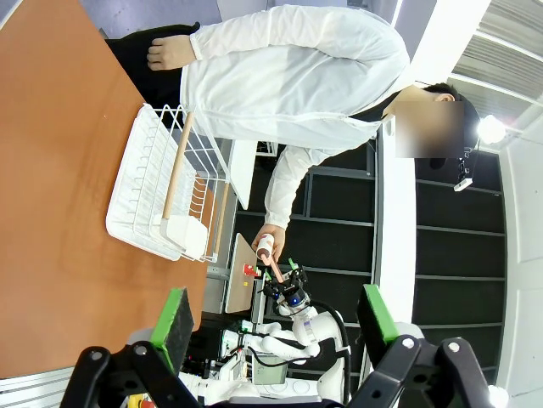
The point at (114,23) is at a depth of 1.4 metres.
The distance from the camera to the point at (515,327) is 2.4 metres.
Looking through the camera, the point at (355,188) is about 3.2 metres away.
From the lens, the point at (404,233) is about 3.0 metres away.
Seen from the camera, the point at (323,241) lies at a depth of 3.1 metres.
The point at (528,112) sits 2.5 metres from the camera.
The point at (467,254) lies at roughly 2.9 metres from the camera.
